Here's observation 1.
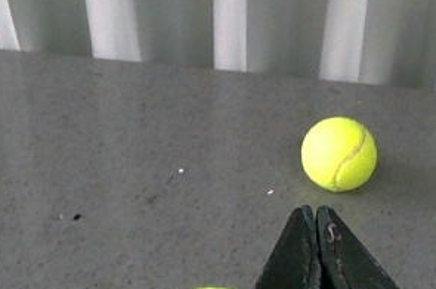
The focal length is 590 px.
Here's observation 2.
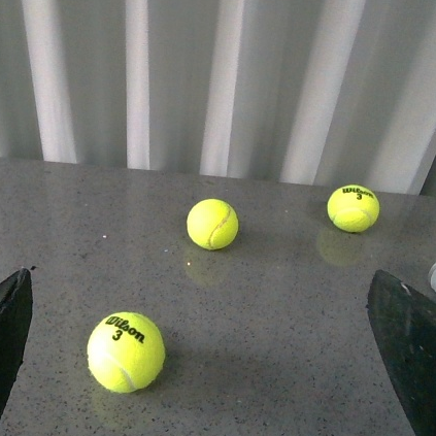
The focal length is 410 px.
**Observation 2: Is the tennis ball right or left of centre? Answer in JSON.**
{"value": "left"}

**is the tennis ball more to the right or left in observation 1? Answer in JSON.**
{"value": "right"}

